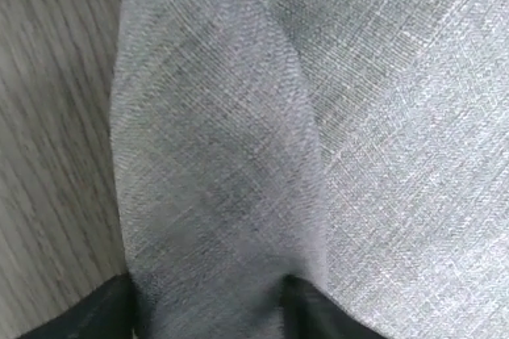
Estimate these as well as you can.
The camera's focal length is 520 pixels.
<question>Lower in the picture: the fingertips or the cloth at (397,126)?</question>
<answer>The fingertips are lower in the picture.</answer>
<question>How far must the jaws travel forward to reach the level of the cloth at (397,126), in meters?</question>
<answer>0.046 meters in the pointing direction.</answer>
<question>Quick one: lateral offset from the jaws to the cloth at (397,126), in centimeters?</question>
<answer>Probably 5.9 centimeters to the right.</answer>
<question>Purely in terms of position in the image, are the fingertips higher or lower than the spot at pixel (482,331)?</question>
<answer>The fingertips are higher in the image.</answer>
